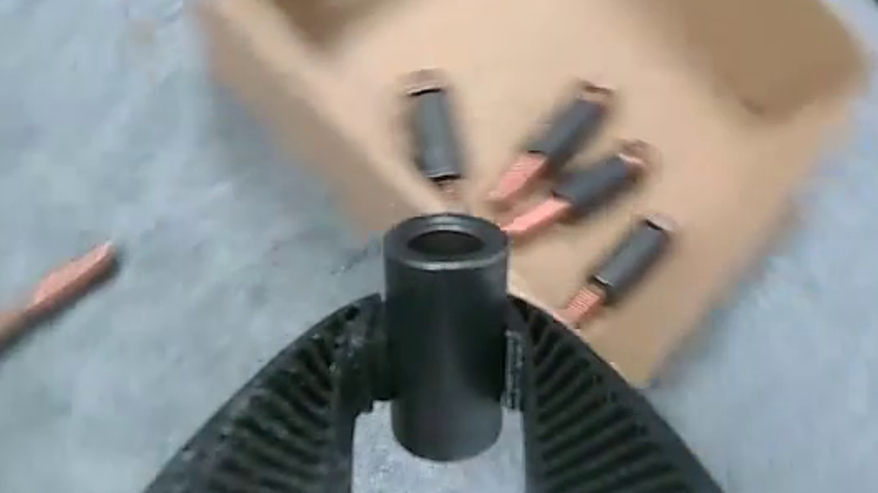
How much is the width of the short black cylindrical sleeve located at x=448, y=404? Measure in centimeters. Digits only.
2.1
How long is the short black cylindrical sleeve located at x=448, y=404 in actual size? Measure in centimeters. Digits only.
4.3
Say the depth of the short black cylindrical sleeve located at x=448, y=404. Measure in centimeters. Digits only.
12.7
